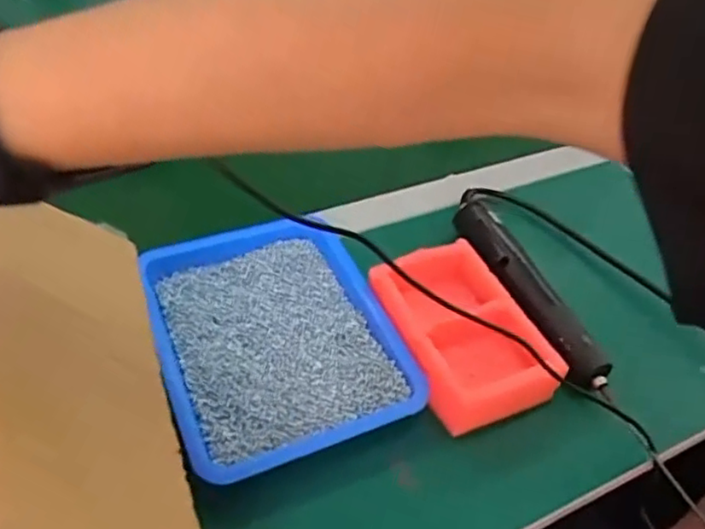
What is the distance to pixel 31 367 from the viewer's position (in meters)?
0.279

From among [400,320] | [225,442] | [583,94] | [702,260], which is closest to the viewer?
[583,94]

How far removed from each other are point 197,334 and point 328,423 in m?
0.128

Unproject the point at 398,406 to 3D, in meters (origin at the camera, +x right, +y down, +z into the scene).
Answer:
(0.033, 0.101, 0.464)

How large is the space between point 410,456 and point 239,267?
0.221m

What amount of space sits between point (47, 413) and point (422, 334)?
0.284 meters

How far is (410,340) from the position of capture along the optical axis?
49.8cm

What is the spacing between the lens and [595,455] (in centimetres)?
47.4

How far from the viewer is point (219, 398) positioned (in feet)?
1.525

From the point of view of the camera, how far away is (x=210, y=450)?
437 mm

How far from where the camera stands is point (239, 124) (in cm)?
22.5

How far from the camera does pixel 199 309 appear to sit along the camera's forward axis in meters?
0.526

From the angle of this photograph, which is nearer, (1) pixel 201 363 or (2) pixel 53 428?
(2) pixel 53 428

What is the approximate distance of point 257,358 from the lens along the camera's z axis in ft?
1.619

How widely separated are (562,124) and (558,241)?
0.453 m

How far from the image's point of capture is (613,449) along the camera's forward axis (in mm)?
478

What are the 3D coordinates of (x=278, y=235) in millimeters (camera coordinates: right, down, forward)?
(-67, -26, 588)

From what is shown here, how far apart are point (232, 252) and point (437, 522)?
10.94 inches

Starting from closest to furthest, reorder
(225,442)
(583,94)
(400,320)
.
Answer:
(583,94) → (225,442) → (400,320)

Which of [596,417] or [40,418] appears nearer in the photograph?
[40,418]

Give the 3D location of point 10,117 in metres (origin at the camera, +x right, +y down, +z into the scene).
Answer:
(-0.110, -0.047, 0.209)

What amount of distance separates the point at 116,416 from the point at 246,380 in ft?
0.567
